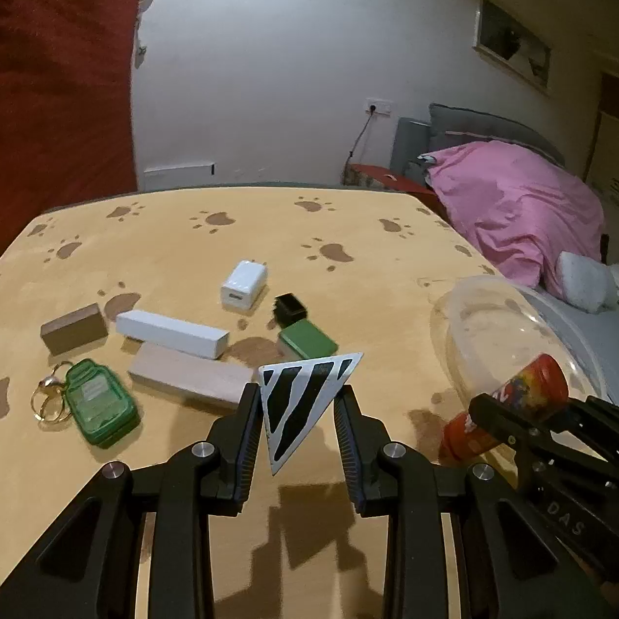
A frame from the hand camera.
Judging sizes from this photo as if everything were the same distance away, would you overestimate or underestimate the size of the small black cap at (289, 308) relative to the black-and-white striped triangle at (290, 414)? underestimate
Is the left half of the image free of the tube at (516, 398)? yes
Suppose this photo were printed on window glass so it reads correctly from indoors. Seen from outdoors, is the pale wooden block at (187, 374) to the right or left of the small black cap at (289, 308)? right
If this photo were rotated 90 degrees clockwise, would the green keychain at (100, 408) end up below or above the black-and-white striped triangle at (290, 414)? above
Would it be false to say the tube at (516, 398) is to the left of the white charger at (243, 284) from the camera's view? yes
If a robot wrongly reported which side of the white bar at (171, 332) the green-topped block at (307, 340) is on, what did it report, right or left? left
